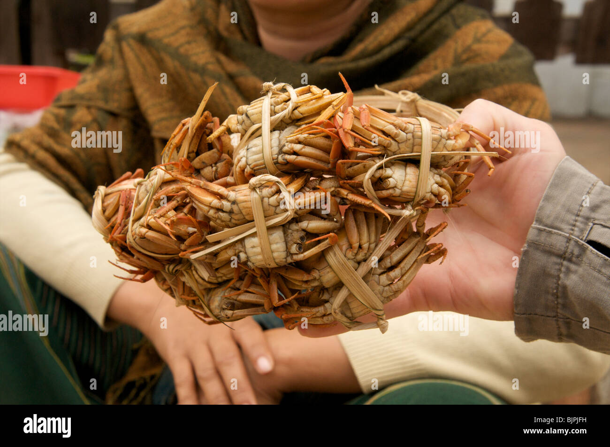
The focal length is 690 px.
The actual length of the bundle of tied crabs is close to 21.5cm.
